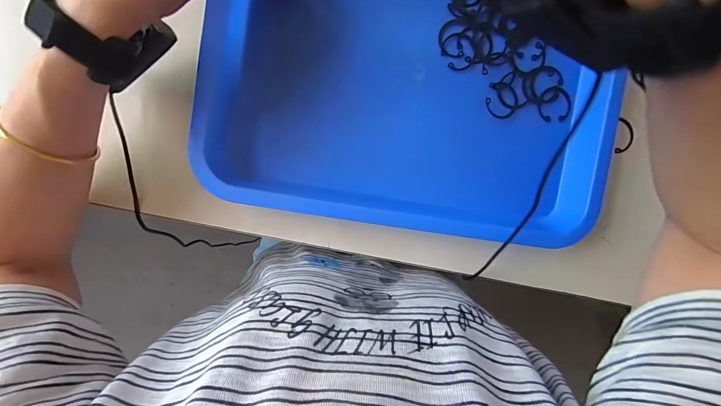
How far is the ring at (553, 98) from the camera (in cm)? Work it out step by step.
Edge pixels: (557, 85), (557, 121)
Actual size ~ 3.7 cm
Size in the image = 121 - 85 = 36 px
Focal length ~ 340 px
Distance from the camera = focal length * actual size / size in the image = 340 * 3.7 / 36 = 34.9 cm
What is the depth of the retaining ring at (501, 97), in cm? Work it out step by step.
Edge pixels: (502, 82), (502, 119)
Actual size ~ 3.8 cm
Size in the image = 119 - 82 = 37 px
Distance from the camera = focal length * actual size / size in the image = 340 * 3.8 / 37 = 34.9 cm
